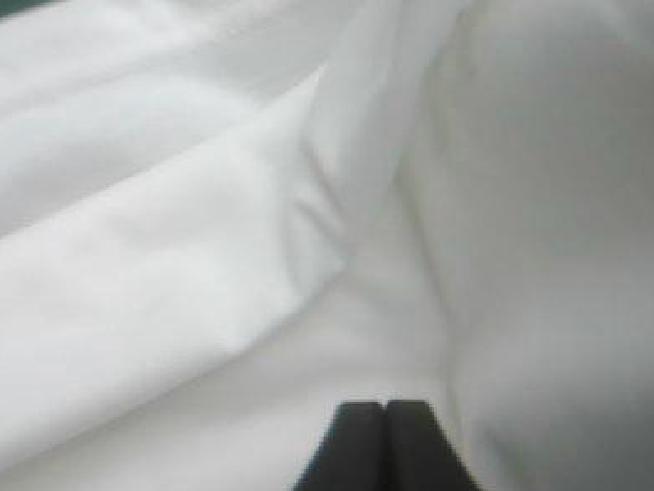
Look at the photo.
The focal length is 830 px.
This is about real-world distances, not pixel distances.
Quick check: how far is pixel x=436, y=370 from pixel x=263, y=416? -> 4.9 centimetres
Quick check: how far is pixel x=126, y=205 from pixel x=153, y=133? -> 2.0 centimetres
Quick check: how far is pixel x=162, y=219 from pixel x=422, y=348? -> 7.9 centimetres
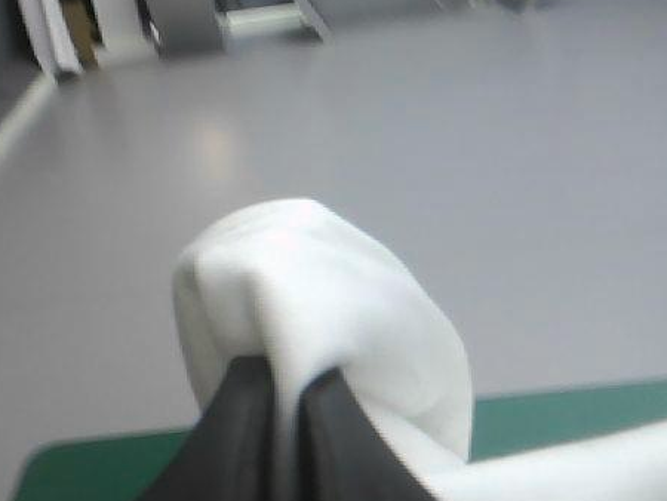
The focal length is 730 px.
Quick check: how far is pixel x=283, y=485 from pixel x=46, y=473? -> 75.2 centimetres
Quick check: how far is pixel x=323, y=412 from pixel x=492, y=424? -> 70.1 centimetres
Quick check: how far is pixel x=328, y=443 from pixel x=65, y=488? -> 74.5 centimetres
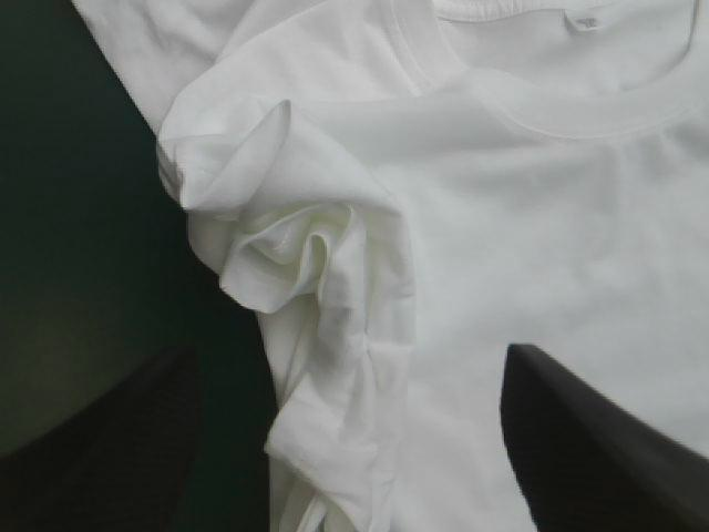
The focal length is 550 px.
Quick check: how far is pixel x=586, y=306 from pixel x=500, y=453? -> 8.2 centimetres
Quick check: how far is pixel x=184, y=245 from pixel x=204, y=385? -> 6.4 centimetres
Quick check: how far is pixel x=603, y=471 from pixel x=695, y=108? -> 27.1 centimetres
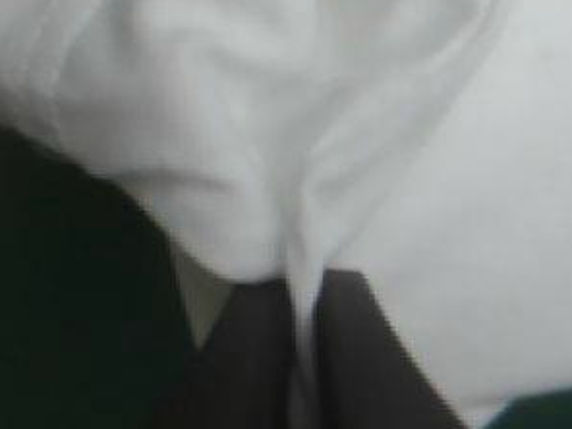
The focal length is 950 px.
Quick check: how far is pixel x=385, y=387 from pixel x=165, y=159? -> 5.0 centimetres
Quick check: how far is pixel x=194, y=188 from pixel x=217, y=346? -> 3.3 centimetres
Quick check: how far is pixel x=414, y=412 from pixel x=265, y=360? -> 1.6 centimetres
